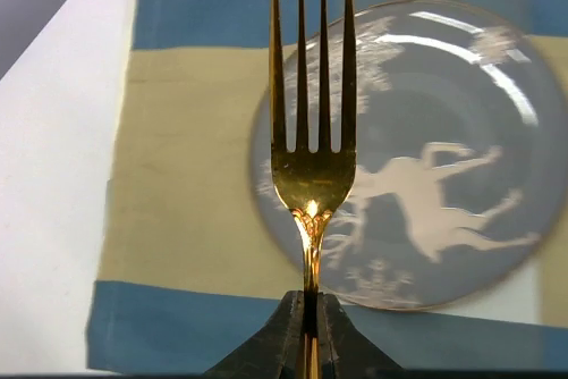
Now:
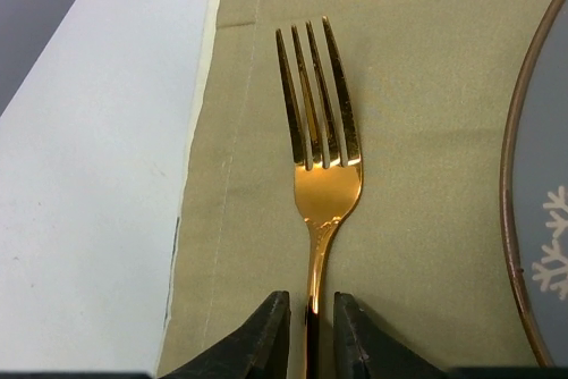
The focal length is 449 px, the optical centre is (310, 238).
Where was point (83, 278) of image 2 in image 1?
[38, 227]
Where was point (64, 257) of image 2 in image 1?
[22, 217]
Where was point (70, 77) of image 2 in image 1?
[17, 111]
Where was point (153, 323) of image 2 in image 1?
[87, 244]
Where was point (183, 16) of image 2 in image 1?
[94, 83]
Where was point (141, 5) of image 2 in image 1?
[66, 73]
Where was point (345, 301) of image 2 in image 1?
on the gripper
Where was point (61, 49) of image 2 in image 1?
[7, 93]
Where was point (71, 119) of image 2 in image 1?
[20, 137]
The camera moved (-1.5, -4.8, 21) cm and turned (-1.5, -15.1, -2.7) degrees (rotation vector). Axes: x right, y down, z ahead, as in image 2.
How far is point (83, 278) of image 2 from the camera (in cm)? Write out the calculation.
In image 1: (38, 227)
Lens distortion: small
Without the rotation = (38, 227) rotated by (1.5, 15.1, 2.7) degrees = (181, 208)
Parallax in x = 181 - 83 = 98 px
Pixels from centre = 181 - 310 = -129 px
Depth = (focal length × move right - pixels from centre × move ahead) / parallax = (449 × (-1.5) - (-129) × 21) / 98 = (-673.5 - (-2709)) / 98 = 2035.5 / 98 = 20.8 cm
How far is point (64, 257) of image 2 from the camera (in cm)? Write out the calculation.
In image 1: (22, 217)
Lens distortion: small
Without the rotation = (22, 217) rotated by (1.5, 15.1, 2.7) degrees = (169, 199)
Parallax in x = 169 - 64 = 105 px
Pixels from centre = 169 - 310 = -141 px
Depth = (focal length × move right - pixels from centre × move ahead) / parallax = (449 × (-1.5) - (-141) × 21) / 105 = (-673.5 - (-2961)) / 105 = 2287.5 / 105 = 21.8 cm
